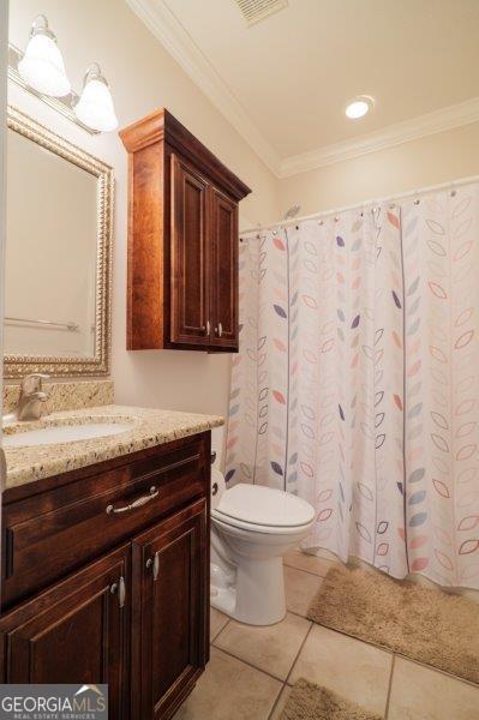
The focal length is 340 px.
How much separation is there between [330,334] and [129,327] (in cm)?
104

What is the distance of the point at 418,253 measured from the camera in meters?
1.65

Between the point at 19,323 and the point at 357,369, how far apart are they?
4.89 ft

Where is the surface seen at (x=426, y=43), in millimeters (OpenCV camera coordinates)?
(933, -1575, 1715)

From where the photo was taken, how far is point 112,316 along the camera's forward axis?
139cm

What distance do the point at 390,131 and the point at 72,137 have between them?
2.06 metres

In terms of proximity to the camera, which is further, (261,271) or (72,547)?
(261,271)

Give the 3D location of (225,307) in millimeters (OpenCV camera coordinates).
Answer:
(-72, -262, 1726)

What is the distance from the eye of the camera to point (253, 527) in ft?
4.30

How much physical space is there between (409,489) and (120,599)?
1.42 m

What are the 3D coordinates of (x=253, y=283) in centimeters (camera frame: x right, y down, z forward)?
(9, -46, 210)

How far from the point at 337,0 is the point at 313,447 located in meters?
2.10

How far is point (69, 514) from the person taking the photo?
0.67 metres

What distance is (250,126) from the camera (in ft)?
7.41

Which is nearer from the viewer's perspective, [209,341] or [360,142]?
[209,341]

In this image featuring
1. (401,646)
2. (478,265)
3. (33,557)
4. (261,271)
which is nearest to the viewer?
(33,557)

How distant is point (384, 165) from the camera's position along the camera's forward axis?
2367mm

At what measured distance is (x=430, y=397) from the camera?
163cm

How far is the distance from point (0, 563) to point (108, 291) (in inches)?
40.2

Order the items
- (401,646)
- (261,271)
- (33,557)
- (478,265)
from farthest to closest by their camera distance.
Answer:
1. (261,271)
2. (478,265)
3. (401,646)
4. (33,557)

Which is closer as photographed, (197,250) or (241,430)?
(197,250)

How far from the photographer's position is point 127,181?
4.73ft

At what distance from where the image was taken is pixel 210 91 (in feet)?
6.38
